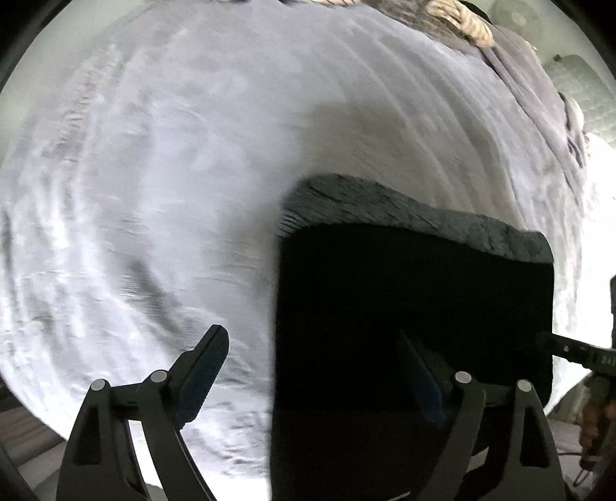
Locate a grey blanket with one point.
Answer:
(531, 96)

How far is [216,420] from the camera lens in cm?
15.1

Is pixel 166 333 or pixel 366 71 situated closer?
pixel 166 333

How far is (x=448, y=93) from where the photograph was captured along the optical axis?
24.7 centimetres

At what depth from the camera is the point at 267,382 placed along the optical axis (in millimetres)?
162

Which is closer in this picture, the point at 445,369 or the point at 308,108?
the point at 445,369

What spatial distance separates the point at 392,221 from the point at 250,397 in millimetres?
174

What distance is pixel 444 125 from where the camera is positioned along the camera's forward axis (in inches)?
9.14

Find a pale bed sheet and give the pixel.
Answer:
(153, 173)

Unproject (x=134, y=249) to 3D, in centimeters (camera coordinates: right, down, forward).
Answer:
(-14.7, -1.1, 16.2)

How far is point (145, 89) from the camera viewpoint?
18.2cm

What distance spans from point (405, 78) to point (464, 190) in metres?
0.178

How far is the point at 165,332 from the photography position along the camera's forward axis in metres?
0.156

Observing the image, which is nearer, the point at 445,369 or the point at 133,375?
the point at 445,369

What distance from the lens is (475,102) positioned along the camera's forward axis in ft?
0.844

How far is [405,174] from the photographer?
21.1 centimetres

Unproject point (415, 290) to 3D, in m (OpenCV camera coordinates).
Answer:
(0.075, 0.019, 0.152)

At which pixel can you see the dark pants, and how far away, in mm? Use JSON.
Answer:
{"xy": [416, 301], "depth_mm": 149}

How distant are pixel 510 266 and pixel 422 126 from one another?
184mm

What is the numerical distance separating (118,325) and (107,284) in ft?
0.128
